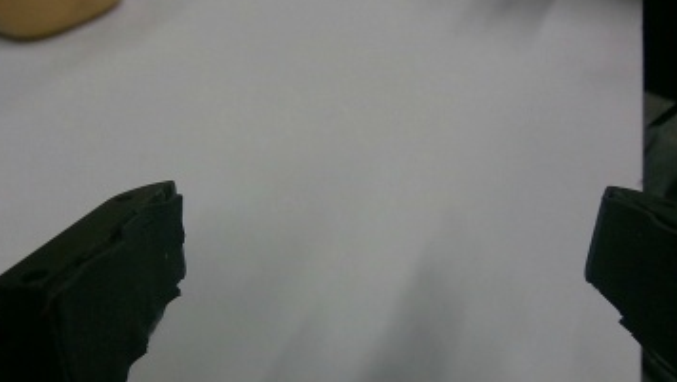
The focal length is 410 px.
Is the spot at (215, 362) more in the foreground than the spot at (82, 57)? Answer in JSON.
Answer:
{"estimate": true}
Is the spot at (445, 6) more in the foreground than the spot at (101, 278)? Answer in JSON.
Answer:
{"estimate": false}
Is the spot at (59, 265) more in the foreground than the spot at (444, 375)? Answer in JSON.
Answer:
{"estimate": true}
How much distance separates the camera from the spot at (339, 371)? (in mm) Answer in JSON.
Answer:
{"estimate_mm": 137}
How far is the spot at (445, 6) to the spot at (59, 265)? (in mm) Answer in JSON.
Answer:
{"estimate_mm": 315}
